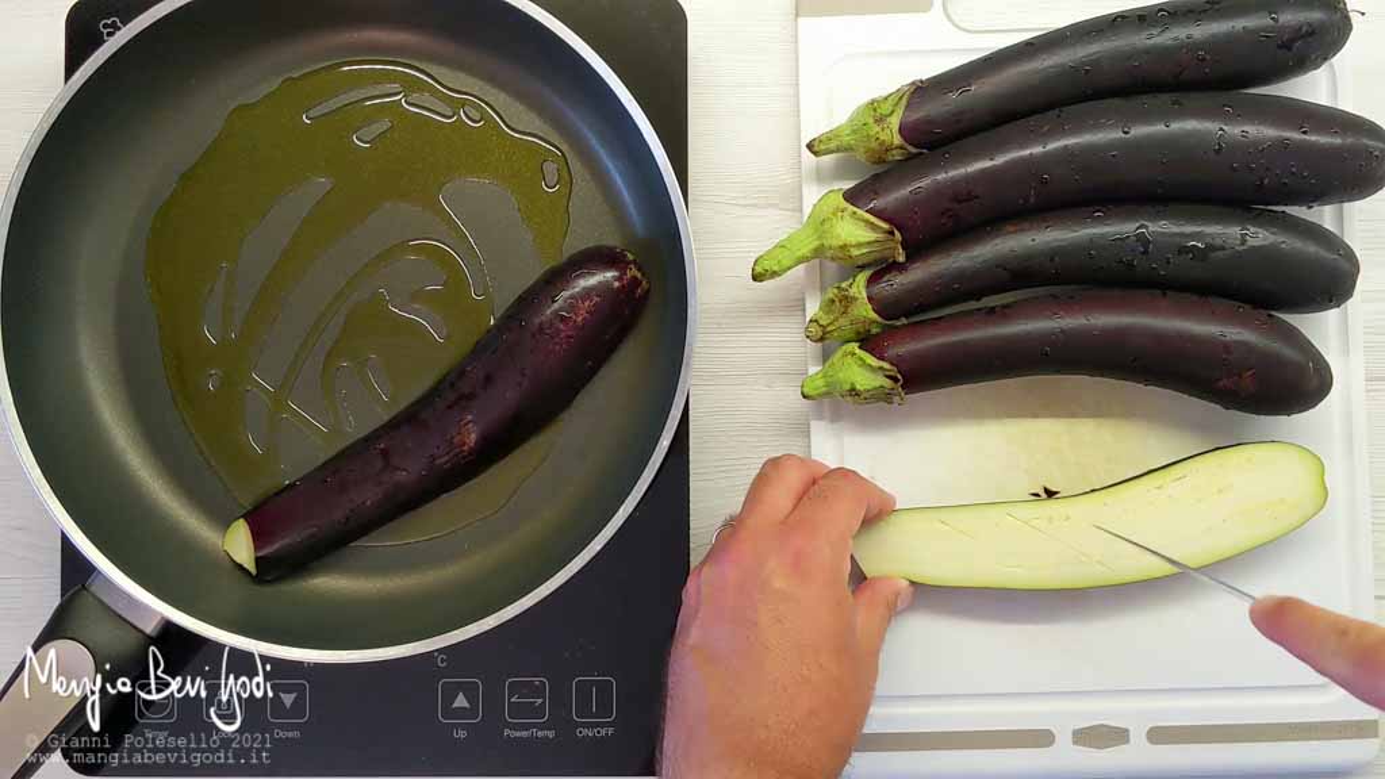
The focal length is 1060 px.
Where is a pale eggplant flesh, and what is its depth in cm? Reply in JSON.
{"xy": [1132, 509], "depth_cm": 44.2}
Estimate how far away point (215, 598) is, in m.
0.471
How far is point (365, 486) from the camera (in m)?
0.456
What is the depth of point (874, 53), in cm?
48.4
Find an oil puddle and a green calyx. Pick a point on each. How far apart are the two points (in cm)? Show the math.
Oil puddle: pixel (349, 269), depth ≈ 48.2 cm
Green calyx: pixel (832, 240), depth ≈ 44.7 cm
Difference across the image ≈ 21.4 cm
Depth difference = 48.2 - 44.7 = 3.5 cm
Total distance = √(difference across the image² + depth difference²) = √(21.4² + 3.5²) = 21.7 cm
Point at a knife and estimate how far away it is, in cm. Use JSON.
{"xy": [1186, 567], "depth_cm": 44.1}
